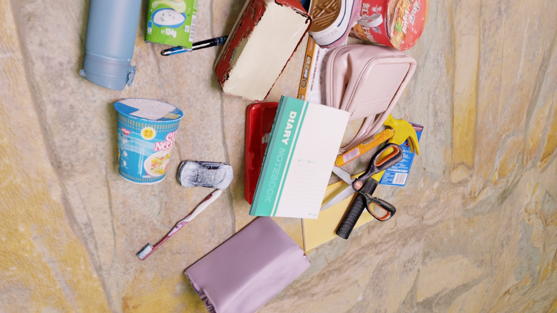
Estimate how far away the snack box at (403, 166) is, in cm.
95.5
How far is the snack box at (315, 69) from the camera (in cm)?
76.3
